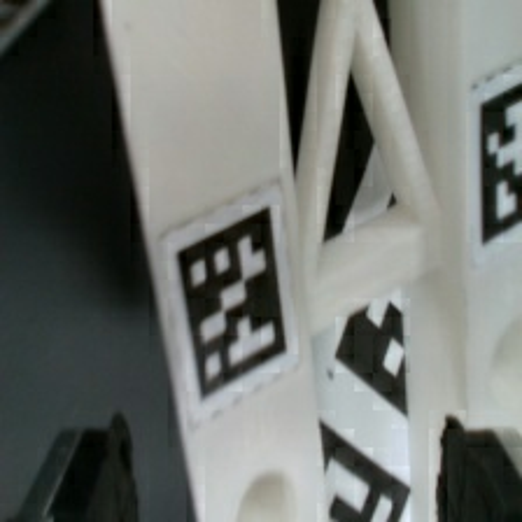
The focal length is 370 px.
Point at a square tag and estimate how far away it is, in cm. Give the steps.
Pixel: (229, 269)
Edges: (173, 312), (289, 298)
Apparent size = √((289 - 173)² + (312 - 298)²) = 117 px
Physical size ≈ 2.5 cm
Distance = focal length · physical size / apparent size = 370 · 2.5 / 117 = 7.9 cm
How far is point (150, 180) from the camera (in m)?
0.069
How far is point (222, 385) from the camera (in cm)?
8.0
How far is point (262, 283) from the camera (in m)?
0.078
